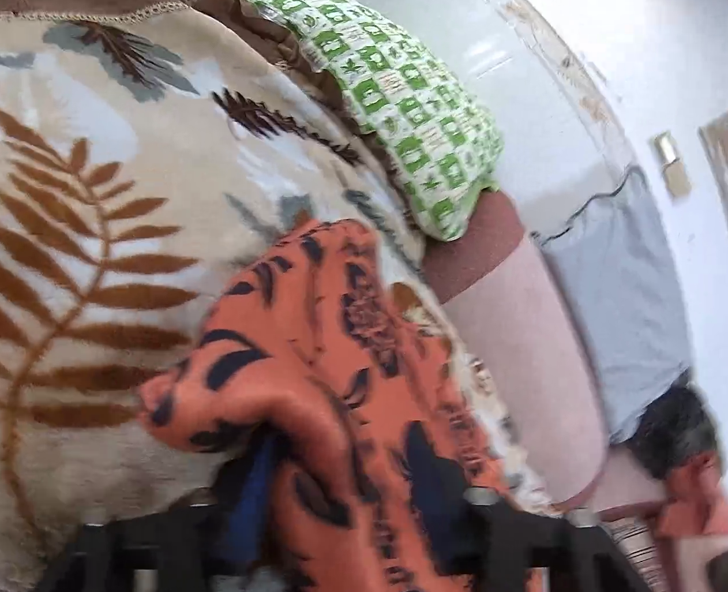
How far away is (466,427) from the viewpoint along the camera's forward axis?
1.073 ft

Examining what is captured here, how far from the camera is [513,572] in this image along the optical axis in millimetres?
48

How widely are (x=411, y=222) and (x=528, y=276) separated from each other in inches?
10.12

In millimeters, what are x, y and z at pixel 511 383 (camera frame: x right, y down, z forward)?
(279, 157, 608)

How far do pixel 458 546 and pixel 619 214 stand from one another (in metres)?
0.829

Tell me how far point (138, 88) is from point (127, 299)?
18.3 centimetres

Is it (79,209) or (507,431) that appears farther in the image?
(507,431)

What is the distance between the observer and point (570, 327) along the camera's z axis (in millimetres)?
663

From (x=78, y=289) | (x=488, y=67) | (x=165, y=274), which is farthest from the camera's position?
(x=488, y=67)

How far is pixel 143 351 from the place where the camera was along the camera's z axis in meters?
0.110

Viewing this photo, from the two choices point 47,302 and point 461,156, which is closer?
point 47,302

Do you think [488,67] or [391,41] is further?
[488,67]

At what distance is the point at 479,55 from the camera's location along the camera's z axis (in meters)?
0.677

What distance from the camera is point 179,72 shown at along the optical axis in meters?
0.240

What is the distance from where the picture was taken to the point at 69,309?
0.089 meters

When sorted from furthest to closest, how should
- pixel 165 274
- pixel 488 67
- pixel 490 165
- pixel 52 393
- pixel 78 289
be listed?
pixel 488 67, pixel 490 165, pixel 165 274, pixel 78 289, pixel 52 393

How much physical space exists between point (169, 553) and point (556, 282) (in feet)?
2.541

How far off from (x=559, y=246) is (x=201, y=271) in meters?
0.717

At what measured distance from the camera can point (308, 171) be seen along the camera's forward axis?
13.24 inches

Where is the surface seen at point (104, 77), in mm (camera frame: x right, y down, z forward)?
(-169, -159, 158)

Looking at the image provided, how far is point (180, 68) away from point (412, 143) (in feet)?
0.974

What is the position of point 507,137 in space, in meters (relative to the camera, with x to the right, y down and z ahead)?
(0.342, -0.384, 0.733)

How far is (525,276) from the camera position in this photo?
59.0 centimetres
